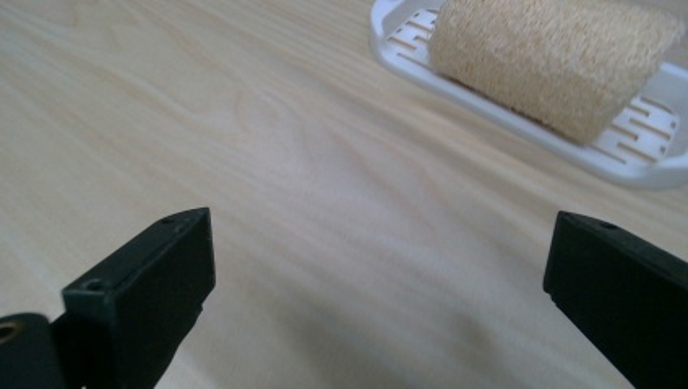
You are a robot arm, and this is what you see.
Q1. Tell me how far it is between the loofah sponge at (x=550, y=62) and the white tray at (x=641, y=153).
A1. Around 0.066 meters, point to point.

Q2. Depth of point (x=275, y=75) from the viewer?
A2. Looks like 0.183 meters.

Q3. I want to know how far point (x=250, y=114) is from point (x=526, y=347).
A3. 0.149 meters or so.

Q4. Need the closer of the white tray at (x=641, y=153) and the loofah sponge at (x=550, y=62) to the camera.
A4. The loofah sponge is closest.

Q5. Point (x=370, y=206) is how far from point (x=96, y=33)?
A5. It comes to 0.194 meters.

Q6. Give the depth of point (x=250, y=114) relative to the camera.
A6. It's 0.170 meters away.

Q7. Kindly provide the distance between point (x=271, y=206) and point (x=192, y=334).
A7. Best guess: 0.055 meters.

